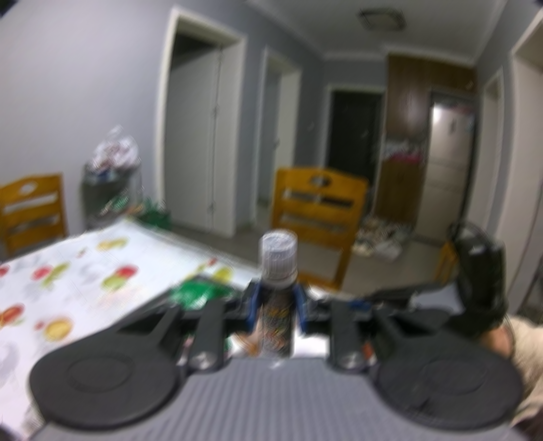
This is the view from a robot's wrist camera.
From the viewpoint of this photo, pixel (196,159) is 252 cm away.
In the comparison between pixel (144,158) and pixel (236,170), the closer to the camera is pixel (144,158).
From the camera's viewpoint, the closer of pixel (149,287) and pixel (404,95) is pixel (149,287).
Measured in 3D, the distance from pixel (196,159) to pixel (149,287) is 234 cm.
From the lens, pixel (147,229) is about 62 cm away.
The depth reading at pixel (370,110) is 352 cm.
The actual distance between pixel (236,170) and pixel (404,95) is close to 262 cm.
